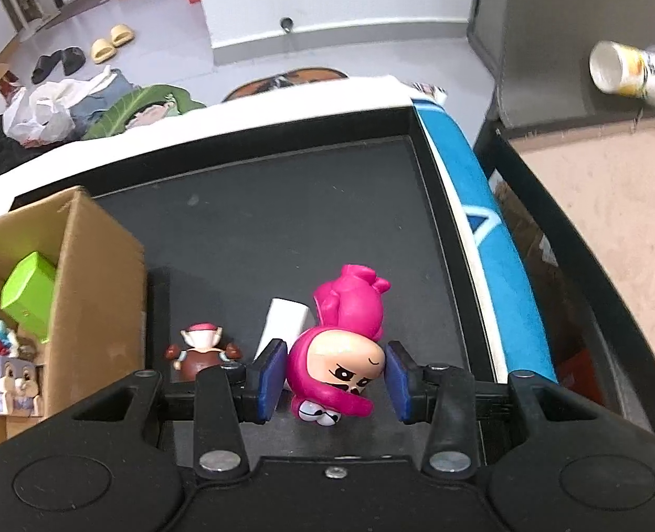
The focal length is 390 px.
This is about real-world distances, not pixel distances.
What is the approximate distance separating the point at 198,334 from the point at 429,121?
268 millimetres

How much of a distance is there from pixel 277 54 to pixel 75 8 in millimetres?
2064

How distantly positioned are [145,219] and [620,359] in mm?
405

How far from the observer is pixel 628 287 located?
257mm

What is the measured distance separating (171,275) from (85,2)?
294.3 centimetres

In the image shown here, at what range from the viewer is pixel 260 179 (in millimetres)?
316

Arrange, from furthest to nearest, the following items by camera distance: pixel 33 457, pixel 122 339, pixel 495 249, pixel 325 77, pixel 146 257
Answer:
pixel 325 77, pixel 146 257, pixel 495 249, pixel 122 339, pixel 33 457

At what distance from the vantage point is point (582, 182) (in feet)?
1.05

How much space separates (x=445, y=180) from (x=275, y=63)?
116.3cm

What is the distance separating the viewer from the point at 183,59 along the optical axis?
4.201 ft

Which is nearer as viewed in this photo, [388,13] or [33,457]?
[33,457]

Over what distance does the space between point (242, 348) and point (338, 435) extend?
0.09 metres

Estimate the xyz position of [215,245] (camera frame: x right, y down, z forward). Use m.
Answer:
(-0.086, -0.016, 0.292)

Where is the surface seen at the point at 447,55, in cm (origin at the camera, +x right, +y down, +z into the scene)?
(41.3, -72.8, 117.3)

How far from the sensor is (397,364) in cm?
11.5

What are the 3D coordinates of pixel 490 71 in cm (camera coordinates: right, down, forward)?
(54.4, -65.2, 111.4)

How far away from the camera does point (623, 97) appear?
356 mm

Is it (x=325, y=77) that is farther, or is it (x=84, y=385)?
(x=325, y=77)

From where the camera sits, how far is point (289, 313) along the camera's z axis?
22.2cm

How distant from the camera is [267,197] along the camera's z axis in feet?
1.00

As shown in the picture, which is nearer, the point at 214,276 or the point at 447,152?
the point at 214,276

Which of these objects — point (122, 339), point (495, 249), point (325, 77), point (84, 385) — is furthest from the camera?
point (325, 77)

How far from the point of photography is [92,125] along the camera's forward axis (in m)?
1.13
